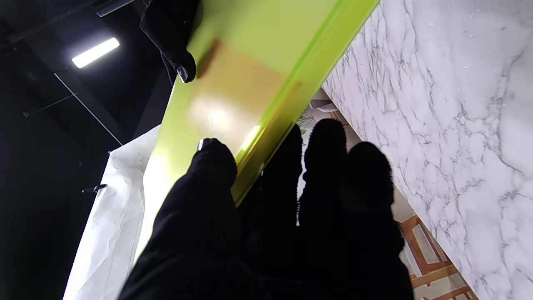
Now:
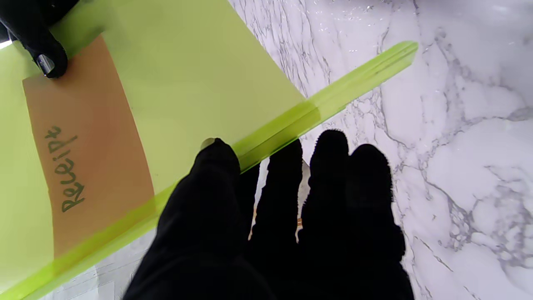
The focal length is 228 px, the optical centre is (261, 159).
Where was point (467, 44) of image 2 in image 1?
out of view
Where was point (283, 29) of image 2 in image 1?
[379, 34]
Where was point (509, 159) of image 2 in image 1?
out of view
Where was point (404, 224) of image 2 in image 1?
[505, 254]
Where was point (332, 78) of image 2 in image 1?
[435, 90]
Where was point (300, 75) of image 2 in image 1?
[392, 82]
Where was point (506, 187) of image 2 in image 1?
out of view
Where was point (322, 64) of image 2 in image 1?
[424, 75]
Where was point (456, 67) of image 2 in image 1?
out of view
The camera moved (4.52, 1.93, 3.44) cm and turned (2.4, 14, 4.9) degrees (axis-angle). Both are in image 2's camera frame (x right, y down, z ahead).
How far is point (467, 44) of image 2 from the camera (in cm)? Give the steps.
In image 1: out of view, so can't triangulate
Estimated depth: about 14.9 cm
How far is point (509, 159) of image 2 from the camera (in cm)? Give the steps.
In image 1: out of view, so can't triangulate
Estimated depth: about 15.3 cm
